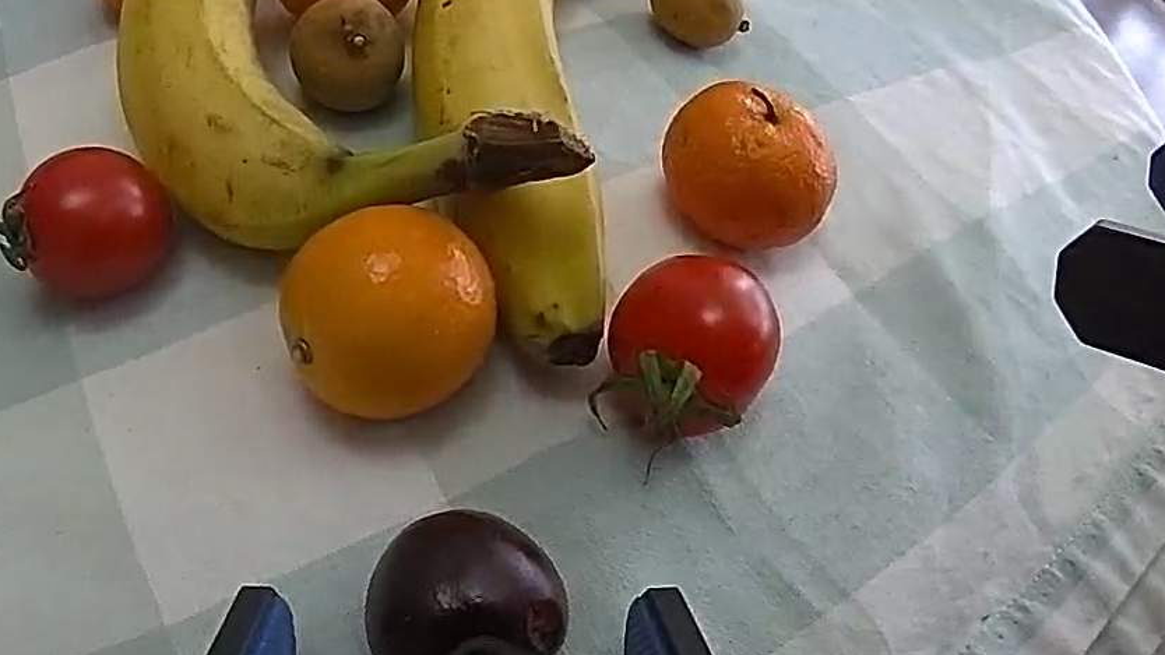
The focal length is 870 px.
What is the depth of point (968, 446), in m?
0.183
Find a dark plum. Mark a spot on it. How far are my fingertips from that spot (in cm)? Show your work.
Where the fingertips would meet: at (452, 617), depth ≈ 13.1 cm
Dark plum: at (468, 611), depth ≈ 13.6 cm
Forward = object depth − fingertip depth = 13.6 − 13.1 = 0.5 cm
Right of the fingertips ≈ 0.3 cm
Down from the fingertips ≈ 0.0 cm
Total distance = √(forward² + right² + down²) = √(0.5² + 0.3² + 0.0²) = 0.6 cm
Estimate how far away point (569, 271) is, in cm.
16.9
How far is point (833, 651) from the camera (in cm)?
15.4
